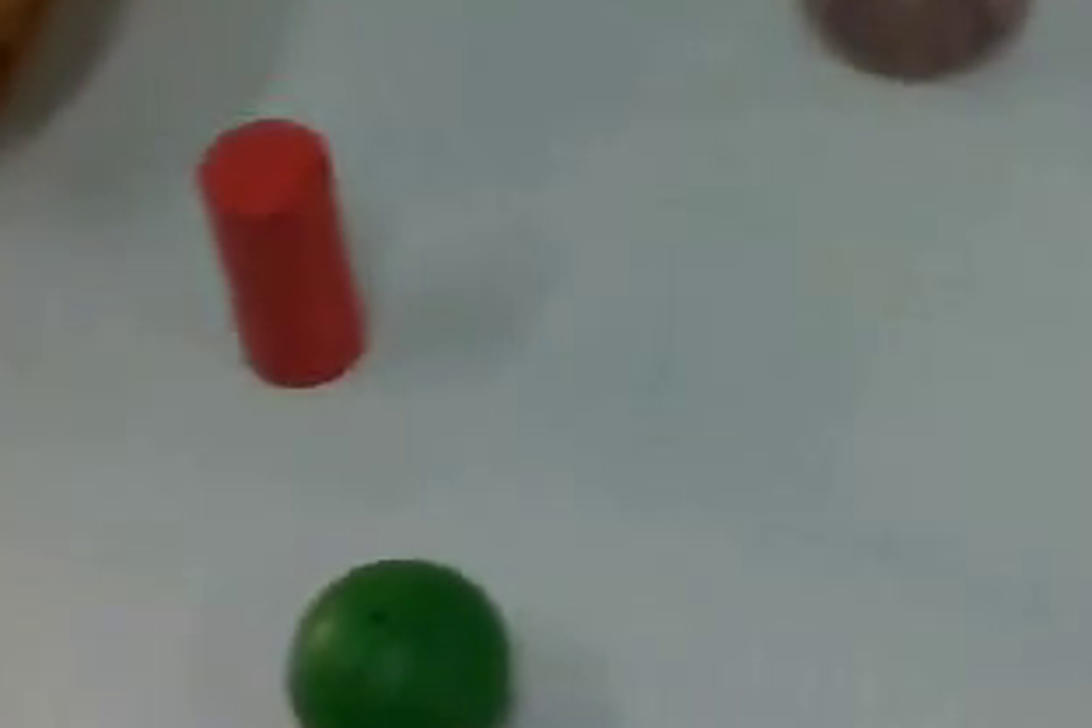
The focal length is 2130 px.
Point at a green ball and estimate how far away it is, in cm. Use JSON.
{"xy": [400, 666], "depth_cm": 40.7}
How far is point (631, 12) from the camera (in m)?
0.581
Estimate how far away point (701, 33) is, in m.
0.575
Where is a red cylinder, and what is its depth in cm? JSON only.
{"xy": [271, 176], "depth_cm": 46.0}
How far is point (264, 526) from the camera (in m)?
0.473
